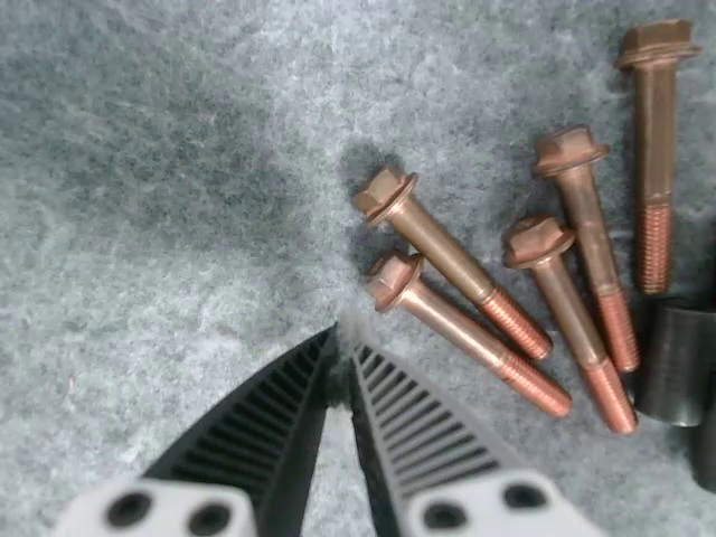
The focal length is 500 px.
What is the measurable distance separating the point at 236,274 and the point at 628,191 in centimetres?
11.5

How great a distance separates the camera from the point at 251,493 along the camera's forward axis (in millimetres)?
80

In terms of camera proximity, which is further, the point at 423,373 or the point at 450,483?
the point at 423,373

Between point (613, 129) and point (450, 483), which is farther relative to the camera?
point (613, 129)

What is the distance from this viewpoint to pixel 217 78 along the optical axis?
5.46 inches

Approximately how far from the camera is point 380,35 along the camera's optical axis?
13.7cm

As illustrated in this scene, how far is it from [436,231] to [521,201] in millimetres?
27

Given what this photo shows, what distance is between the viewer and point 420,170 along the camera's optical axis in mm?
143

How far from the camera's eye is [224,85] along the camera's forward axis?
0.456ft

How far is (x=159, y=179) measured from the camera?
143 mm

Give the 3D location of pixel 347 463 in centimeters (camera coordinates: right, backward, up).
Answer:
(-0.3, -15.7, -6.1)

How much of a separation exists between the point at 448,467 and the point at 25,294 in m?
0.131

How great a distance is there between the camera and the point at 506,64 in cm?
13.9

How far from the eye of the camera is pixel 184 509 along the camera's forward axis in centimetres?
7.2

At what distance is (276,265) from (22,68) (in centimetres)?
8.8

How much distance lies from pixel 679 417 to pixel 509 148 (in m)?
0.090

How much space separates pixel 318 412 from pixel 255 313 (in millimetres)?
44

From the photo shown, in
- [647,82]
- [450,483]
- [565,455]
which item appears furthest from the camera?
[565,455]

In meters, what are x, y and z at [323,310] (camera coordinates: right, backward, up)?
(-0.010, -0.149, -0.013)

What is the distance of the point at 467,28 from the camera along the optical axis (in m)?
0.137

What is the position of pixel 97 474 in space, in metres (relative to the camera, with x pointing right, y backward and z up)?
(-0.080, -0.156, -0.064)

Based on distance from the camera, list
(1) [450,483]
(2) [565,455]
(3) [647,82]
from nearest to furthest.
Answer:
(1) [450,483] → (3) [647,82] → (2) [565,455]
